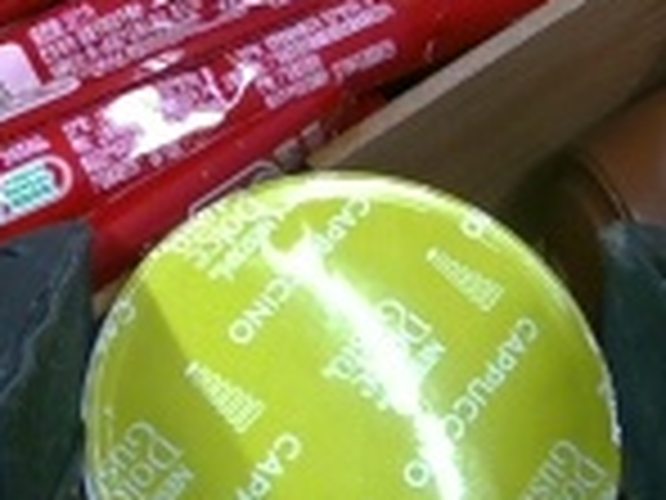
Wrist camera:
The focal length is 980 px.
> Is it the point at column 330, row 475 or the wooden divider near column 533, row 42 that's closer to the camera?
the point at column 330, row 475
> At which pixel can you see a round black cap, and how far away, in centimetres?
can't see any round black cap
